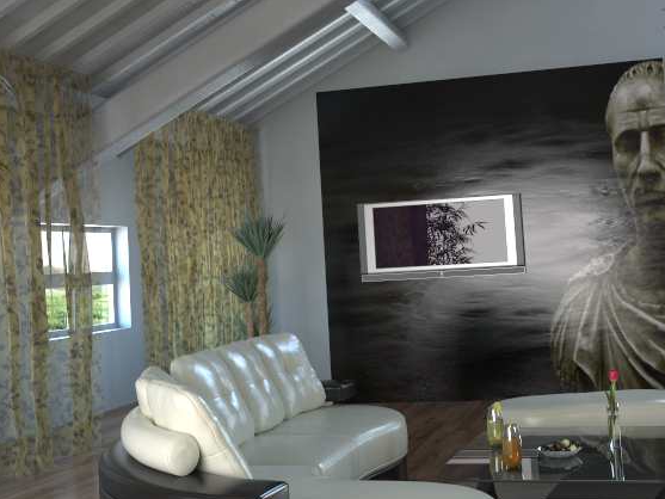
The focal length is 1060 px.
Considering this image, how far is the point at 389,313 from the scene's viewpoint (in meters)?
8.71

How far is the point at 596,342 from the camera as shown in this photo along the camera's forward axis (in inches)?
325

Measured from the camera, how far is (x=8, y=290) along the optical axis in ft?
43.3

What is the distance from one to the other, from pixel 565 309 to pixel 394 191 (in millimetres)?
1665

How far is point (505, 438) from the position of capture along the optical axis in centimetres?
421

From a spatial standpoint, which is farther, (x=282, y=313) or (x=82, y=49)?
(x=282, y=313)

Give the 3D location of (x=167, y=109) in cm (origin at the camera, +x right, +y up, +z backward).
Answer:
(-118, 101, -756)

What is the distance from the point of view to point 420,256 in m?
8.59

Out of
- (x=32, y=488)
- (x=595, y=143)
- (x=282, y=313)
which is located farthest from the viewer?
(x=282, y=313)

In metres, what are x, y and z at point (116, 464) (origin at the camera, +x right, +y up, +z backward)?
(-0.73, -0.72, -3.65)

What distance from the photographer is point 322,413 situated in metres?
5.45

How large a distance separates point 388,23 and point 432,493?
6710 mm

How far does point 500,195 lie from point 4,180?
743 cm

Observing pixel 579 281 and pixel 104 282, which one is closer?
pixel 579 281

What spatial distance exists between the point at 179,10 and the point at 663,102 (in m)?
3.76

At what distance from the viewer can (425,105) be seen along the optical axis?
8628mm

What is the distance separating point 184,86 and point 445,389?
3206 mm

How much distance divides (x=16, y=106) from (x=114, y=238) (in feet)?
6.17

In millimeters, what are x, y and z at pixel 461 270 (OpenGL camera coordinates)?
(1036, -165, -8514)

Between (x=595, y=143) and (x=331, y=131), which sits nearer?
(x=595, y=143)

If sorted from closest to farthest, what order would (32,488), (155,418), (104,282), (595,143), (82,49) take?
(155,418) < (32,488) < (82,49) < (595,143) < (104,282)

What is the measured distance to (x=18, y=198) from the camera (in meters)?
10.8

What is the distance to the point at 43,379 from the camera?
13706 millimetres
